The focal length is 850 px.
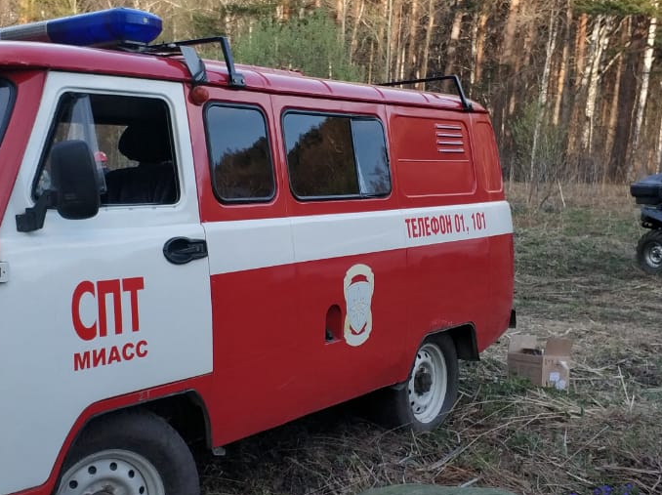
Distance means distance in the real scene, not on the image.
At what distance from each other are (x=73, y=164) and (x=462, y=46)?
104 ft

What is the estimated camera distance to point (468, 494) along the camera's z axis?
3849mm

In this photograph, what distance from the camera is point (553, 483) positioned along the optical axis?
15.9 ft

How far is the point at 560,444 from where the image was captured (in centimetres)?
539

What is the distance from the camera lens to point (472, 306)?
597 cm

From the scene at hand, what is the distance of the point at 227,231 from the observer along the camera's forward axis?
3.97m

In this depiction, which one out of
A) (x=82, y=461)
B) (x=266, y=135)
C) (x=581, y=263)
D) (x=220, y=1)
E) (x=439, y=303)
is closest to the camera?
(x=82, y=461)

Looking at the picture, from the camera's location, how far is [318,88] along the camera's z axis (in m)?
4.81

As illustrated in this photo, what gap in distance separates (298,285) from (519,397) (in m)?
2.57

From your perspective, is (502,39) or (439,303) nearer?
(439,303)

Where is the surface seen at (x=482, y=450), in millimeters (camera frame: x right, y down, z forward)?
(960, 1282, 5339)

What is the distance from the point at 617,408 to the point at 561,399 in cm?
39

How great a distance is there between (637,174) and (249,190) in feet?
91.9

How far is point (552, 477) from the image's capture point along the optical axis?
16.2ft

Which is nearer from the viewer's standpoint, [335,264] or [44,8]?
[335,264]

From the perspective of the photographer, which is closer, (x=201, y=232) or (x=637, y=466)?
(x=201, y=232)

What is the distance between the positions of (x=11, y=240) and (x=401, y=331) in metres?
2.70

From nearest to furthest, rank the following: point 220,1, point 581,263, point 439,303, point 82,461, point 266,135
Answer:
point 82,461
point 266,135
point 439,303
point 581,263
point 220,1

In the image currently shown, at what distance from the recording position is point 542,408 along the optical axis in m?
6.00

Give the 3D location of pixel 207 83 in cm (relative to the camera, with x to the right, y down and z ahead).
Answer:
(-58, -78, 400)

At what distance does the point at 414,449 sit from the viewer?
532cm

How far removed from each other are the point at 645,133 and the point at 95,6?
2232 cm

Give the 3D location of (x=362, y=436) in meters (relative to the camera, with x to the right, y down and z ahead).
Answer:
(0.20, 1.21, 5.43)
